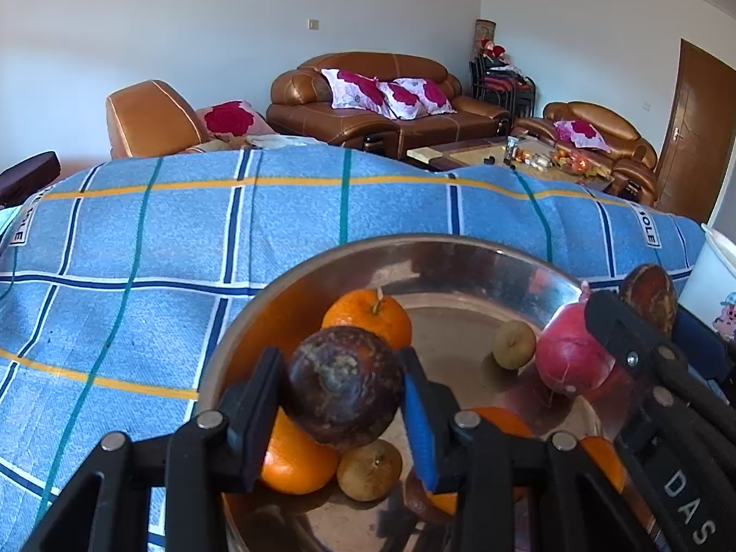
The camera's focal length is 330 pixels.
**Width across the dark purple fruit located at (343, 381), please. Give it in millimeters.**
It's about 38 mm across.

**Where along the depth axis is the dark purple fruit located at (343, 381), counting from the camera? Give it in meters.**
0.099 m or so.

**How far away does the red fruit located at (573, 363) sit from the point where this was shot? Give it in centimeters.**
The camera is 13.2 cm from the red fruit located at (573, 363).

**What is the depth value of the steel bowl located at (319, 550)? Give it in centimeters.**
Estimated at 10.0 cm.

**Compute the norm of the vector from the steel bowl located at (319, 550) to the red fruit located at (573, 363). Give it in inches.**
They're about 5.7 in apart.

